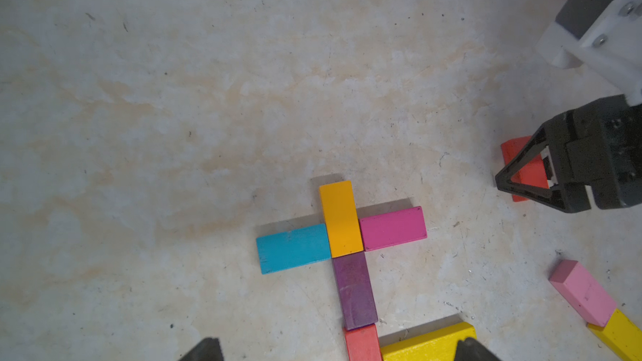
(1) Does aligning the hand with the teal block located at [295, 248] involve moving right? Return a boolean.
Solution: false
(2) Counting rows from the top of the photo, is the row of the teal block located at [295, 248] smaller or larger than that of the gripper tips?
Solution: smaller
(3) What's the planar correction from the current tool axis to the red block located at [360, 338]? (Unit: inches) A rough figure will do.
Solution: 1 right / 4 down
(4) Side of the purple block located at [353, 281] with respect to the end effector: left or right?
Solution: right
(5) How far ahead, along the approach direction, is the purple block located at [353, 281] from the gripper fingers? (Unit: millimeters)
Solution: 97
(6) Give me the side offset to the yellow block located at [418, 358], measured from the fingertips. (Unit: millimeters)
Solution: 76 right
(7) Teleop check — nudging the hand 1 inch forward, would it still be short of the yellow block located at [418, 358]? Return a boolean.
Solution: true
